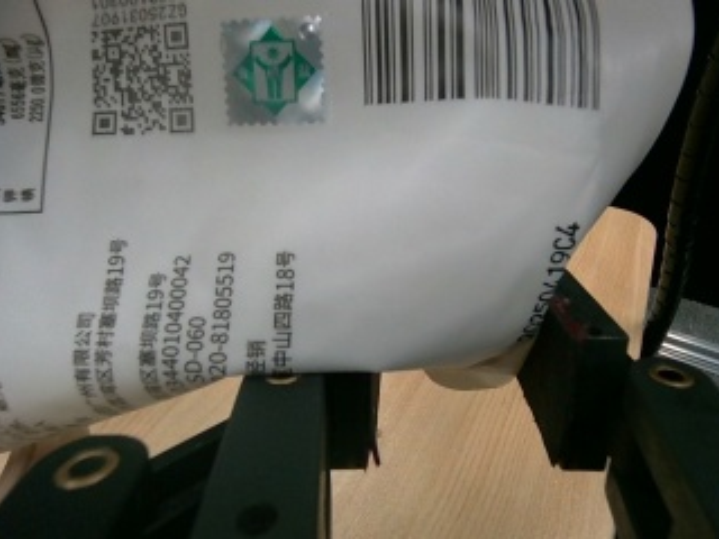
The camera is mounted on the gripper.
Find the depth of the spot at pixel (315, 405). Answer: 63 millimeters
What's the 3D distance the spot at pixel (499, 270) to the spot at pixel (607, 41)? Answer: 33 millimeters
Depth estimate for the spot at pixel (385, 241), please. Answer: 65 millimeters
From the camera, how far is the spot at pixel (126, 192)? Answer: 68 millimeters
